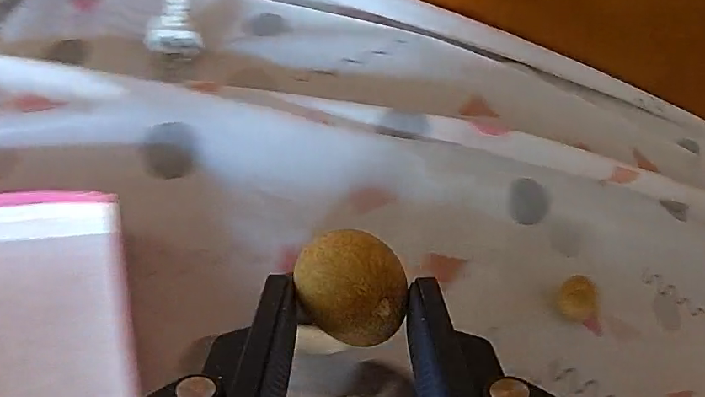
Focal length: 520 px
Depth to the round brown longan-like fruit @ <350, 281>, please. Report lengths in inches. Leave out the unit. 4.8
